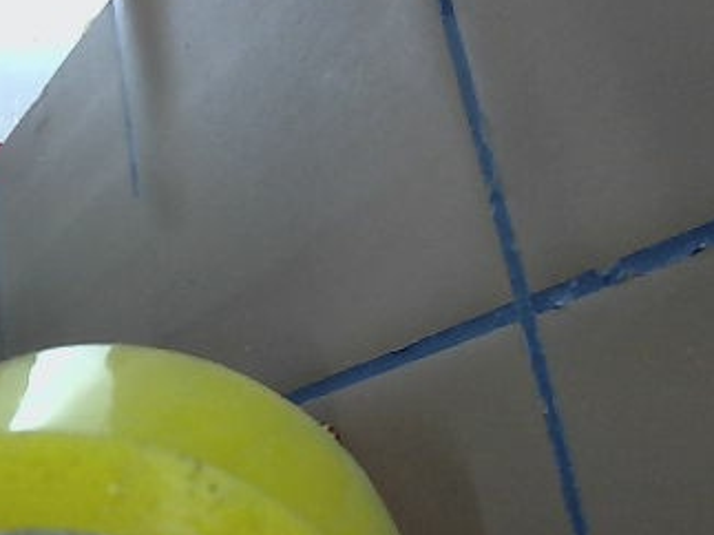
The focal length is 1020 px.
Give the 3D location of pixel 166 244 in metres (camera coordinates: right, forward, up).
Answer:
(-0.151, 0.804, 0.018)

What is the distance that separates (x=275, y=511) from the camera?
0.11m

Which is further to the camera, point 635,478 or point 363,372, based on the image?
point 363,372

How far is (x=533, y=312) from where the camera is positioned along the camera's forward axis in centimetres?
48.0

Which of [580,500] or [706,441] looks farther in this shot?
[580,500]

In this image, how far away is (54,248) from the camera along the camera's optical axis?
1.02m

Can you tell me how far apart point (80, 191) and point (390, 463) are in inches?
20.25

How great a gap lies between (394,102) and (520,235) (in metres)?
0.12

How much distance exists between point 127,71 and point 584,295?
1.795 ft

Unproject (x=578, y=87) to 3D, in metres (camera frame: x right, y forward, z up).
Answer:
(0.098, 0.456, 0.080)

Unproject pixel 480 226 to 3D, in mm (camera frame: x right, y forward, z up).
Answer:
(61, 508, 20)

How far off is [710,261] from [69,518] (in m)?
0.34

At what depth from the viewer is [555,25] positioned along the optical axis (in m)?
0.47

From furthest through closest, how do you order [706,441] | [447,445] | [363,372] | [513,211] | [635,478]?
1. [363,372]
2. [447,445]
3. [513,211]
4. [635,478]
5. [706,441]

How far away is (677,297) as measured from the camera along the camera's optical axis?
0.41 m

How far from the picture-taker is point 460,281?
521mm

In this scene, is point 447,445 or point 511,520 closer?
point 511,520

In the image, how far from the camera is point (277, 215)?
66.7 centimetres

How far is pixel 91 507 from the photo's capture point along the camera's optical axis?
111 millimetres

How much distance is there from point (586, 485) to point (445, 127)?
7.45 inches

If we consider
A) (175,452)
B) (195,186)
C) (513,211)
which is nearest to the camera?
(175,452)

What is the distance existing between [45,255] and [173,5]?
35.9cm

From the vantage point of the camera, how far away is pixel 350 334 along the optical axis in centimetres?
59.9
